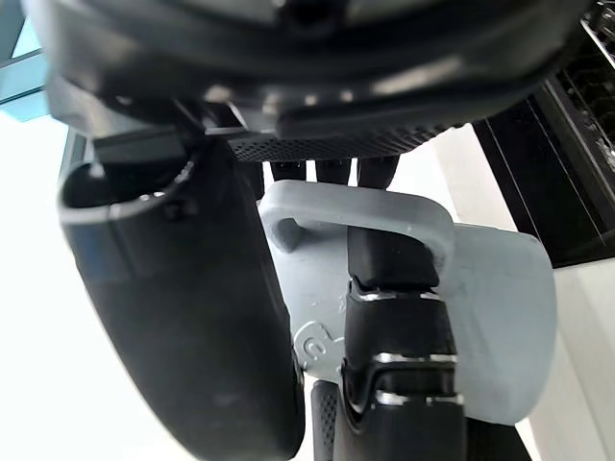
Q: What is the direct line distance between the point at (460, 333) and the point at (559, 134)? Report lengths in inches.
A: 12.3 inches
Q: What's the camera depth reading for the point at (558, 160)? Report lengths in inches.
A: 10.9 inches
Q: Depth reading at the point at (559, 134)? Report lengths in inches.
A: 11.4 inches
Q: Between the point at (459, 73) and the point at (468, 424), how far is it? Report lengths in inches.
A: 3.7 inches
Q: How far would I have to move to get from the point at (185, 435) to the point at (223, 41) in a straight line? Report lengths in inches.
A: 3.1 inches
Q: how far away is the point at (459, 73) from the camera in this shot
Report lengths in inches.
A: 1.9 inches
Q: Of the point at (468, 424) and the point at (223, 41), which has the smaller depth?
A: the point at (223, 41)
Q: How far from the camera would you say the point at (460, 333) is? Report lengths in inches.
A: 3.5 inches
